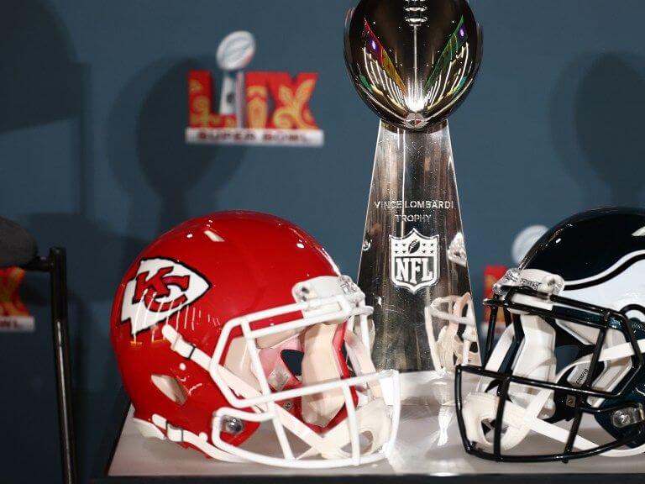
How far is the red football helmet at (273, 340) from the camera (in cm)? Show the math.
Edges: (119, 374), (399, 376)
Physical size ≈ 32.5 cm
Size in the image = √((399 − 119)² + (376 − 374)²) = 280 px
Focal length ≈ 3490 px
Distance from the camera = focal length × physical size ÷ size in the image = 3490 × 32.5 ÷ 280 = 405.1 cm
